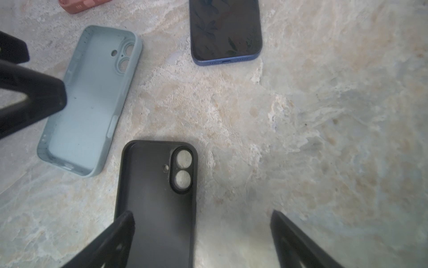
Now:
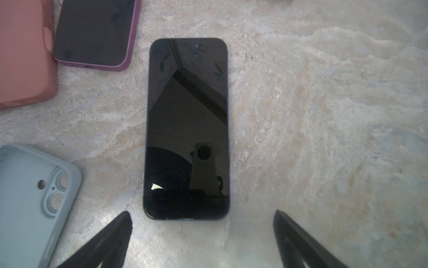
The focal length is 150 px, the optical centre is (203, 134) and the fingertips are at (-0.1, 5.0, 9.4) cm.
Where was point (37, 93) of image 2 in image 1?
out of view
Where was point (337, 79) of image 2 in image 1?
out of view
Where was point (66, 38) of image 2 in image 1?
out of view
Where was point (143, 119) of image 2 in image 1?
[184, 0]
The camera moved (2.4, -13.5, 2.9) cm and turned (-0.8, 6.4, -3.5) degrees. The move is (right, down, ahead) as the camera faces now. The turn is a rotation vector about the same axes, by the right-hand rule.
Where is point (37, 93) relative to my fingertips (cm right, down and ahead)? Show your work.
Same point in image 1: out of view, so can't triangulate
Depth ≈ 13.4 cm
Right of the camera ≈ -14.8 cm
Down from the camera ≈ -3.5 cm
From the fingertips = (right, down, depth) - fingertips = (-14.8, -3.5, 13.4) - (-0.1, 5.0, 9.4) = (-14.7, -8.5, 4.0) cm
Between the fingers? no
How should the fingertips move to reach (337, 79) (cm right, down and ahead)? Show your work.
Same point in image 1: out of view, so can't triangulate
Depth ≈ 14.3 cm
Right of the camera ≈ 12.9 cm
Down from the camera ≈ -4.9 cm
From the fingertips = (right, down, depth) - fingertips = (12.9, -4.9, 14.3) - (-0.1, 5.0, 9.4) = (13.0, -9.9, 4.9) cm
Between the fingers? no
